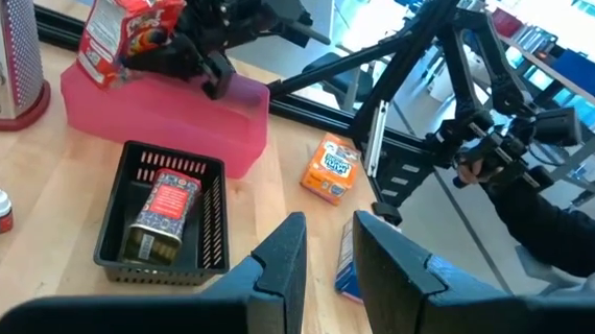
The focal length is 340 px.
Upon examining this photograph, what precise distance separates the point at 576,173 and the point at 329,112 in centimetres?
344.8

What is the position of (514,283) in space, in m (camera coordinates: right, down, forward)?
(1.347, 0.724, 2.092)

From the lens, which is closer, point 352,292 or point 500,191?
point 352,292

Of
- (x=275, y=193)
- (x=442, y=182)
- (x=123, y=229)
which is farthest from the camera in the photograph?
(x=442, y=182)

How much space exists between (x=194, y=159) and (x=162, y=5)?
0.163 m

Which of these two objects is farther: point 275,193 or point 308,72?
point 308,72

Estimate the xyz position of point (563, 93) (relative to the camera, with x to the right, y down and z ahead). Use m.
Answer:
(2.687, -0.745, 3.385)

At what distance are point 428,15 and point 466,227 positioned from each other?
2096mm

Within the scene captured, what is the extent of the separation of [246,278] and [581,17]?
485.4 centimetres

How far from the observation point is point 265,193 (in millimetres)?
481

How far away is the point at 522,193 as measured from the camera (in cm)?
56.1

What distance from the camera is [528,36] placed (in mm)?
3393

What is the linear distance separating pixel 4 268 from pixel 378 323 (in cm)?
33.1

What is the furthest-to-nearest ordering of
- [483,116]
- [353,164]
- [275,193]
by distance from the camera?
[483,116] → [353,164] → [275,193]

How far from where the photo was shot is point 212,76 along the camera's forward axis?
0.407m

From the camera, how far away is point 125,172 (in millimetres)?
349

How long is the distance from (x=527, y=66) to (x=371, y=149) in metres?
3.778

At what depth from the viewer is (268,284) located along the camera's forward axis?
0.062m

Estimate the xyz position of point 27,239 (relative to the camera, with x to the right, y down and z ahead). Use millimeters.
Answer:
(-243, 65, 301)

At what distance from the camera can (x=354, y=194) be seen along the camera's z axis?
0.578 metres

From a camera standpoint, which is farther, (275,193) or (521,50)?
(521,50)

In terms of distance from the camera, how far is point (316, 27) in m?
0.941

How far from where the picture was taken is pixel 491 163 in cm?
55.3
